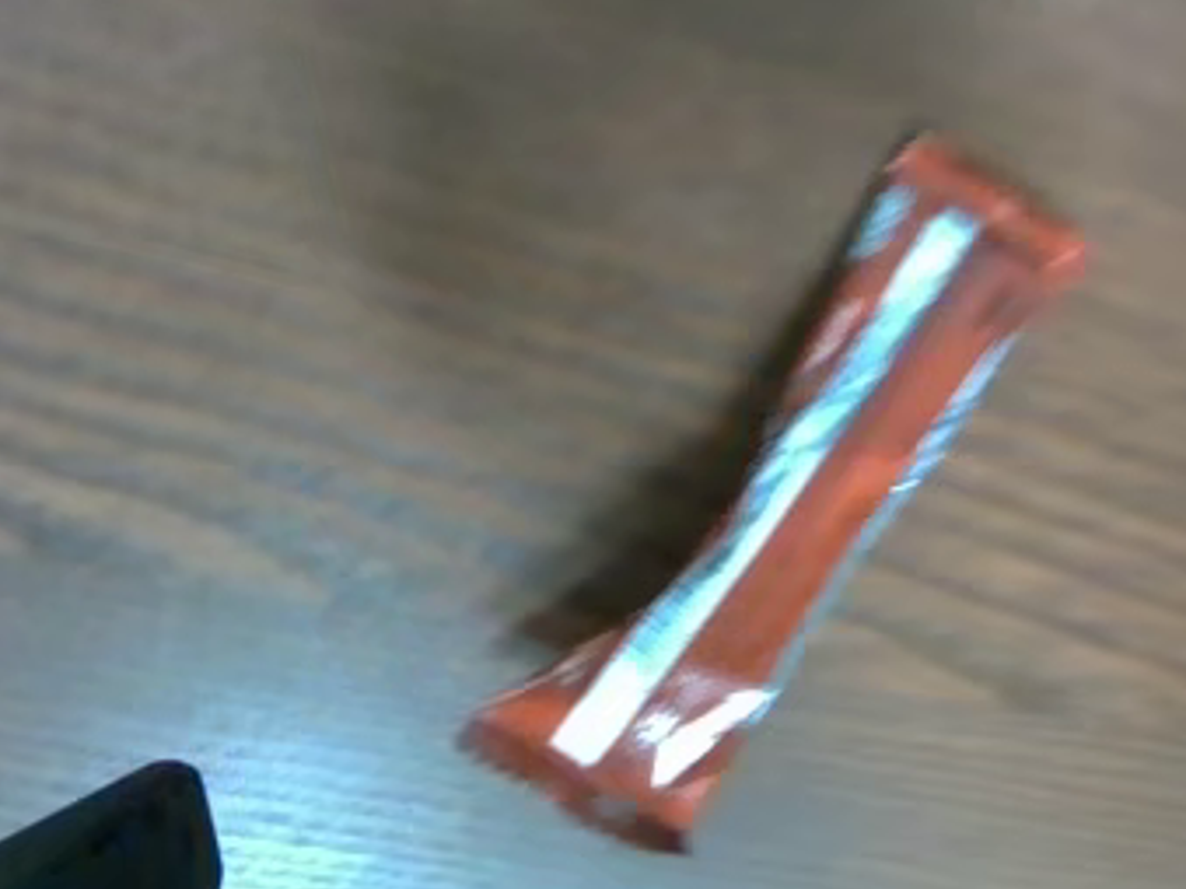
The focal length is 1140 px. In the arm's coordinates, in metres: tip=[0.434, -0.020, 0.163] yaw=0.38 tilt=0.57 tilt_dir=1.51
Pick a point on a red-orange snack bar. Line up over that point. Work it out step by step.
Red-orange snack bar: pixel (620, 726)
Spot straight below the gripper: (555, 608)
Offset right in the picture ≈ 0.009 m
Offset up in the picture ≈ -0.020 m
Picture right, in the arm's axes = (cos(yaw), sin(yaw)) = (cos(0.38), sin(0.38)) = (0.929, 0.371)
Picture up, in the arm's axes = (-sin(yaw), cos(yaw)) = (-0.371, 0.929)
Move = offset right · picture right + offset up · picture up = 0.009 · (0.929, 0.371) + (-0.020) · (-0.371, 0.929) = (0.016, -0.015) m
Goal = tip + move = (0.434, -0.020) + (0.016, -0.015) = (0.450, -0.035) m
Distance to move = √(0.016² + (-0.015)²) = 0.022 m
Already lined up (within 0.02 m)? 0.022 ≥ 0.02, so no
